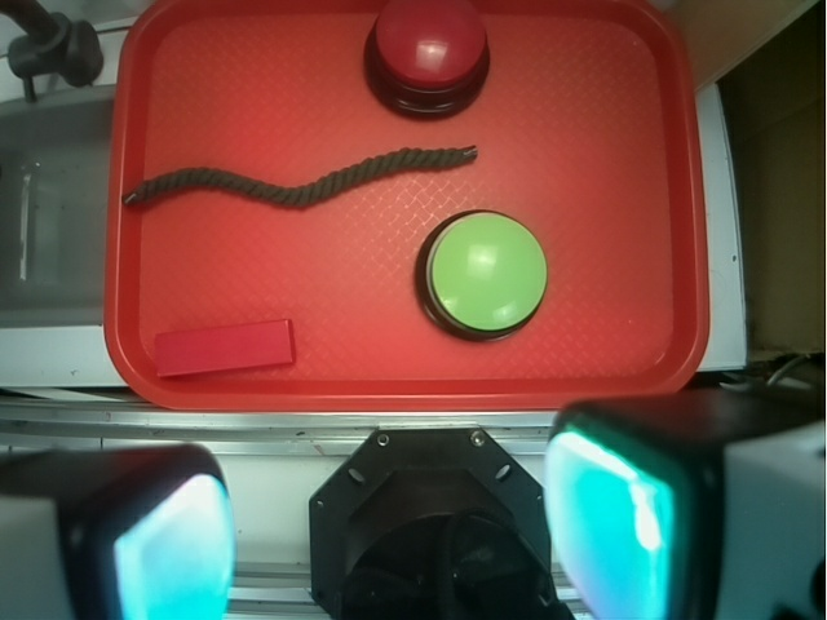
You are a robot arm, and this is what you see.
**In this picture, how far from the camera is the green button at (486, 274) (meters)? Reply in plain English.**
The estimated depth of the green button at (486, 274) from the camera is 0.258 m.

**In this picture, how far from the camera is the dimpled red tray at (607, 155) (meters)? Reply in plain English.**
The estimated depth of the dimpled red tray at (607, 155) from the camera is 0.295 m.

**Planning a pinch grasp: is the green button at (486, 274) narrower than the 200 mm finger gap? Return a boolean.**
true

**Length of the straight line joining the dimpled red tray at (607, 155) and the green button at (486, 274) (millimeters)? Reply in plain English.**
The segment joining the dimpled red tray at (607, 155) and the green button at (486, 274) has a length of 136 mm.

